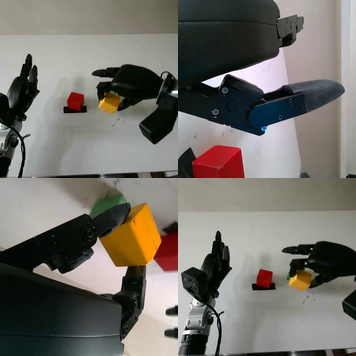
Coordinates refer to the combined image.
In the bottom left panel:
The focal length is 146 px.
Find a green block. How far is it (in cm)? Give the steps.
Position in the image: (107, 204)
Edge pixels: (90, 212), (123, 195)
Apparent size = √((123 - 90)² + (212 - 195)²) = 37 px
Physical size ≈ 5.4 cm
Depth = focal length × physical size / apparent size = 146 × 5.4 / 37 = 21.3 cm
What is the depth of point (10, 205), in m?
0.32
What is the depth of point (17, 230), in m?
0.43
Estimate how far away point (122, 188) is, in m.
0.20
